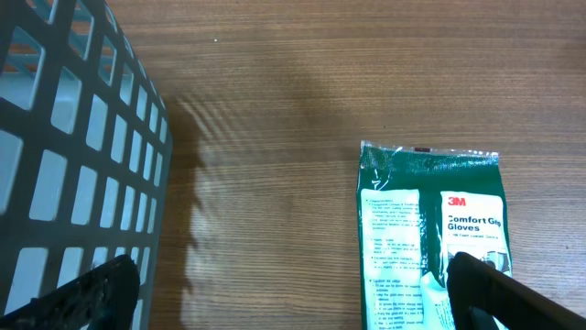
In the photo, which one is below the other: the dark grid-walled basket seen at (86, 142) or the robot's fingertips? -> The robot's fingertips
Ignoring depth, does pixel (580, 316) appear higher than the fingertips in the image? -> No
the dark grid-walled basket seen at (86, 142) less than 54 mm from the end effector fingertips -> No
